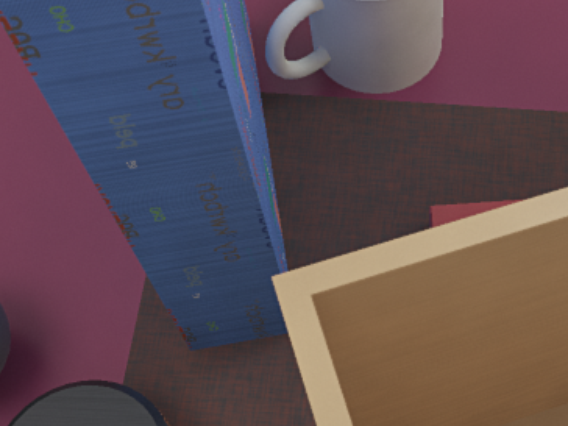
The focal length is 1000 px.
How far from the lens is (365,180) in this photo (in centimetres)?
56.0

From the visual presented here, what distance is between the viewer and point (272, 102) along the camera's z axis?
0.592 m

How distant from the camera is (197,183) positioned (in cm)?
38.2

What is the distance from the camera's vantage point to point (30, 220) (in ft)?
1.877
